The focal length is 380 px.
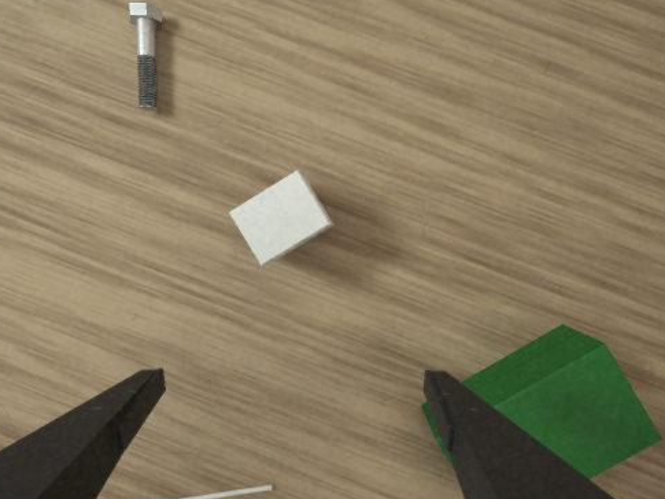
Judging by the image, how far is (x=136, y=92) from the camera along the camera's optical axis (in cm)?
22.2

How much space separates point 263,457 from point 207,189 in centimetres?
16.5

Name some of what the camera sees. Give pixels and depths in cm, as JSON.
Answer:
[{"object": "block", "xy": [281, 218], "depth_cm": 17.6}, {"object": "bolt", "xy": [147, 51], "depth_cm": 20.8}]

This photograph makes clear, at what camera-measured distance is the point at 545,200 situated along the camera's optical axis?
0.216m

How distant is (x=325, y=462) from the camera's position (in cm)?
23.0

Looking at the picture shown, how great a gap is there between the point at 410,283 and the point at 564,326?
8.9 centimetres

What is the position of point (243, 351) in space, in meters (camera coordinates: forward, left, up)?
(0.228, 0.054, -0.061)

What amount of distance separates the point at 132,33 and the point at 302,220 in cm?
15.7

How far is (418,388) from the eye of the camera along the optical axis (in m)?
0.225

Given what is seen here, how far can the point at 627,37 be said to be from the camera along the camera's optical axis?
8.26 inches

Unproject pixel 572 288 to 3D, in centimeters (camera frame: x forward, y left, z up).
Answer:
(21.9, -13.8, -2.2)

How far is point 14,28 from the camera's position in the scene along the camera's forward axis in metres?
0.222

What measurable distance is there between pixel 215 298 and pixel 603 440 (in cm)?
21.5

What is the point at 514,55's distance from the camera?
0.698ft

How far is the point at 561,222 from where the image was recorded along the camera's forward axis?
0.711 feet
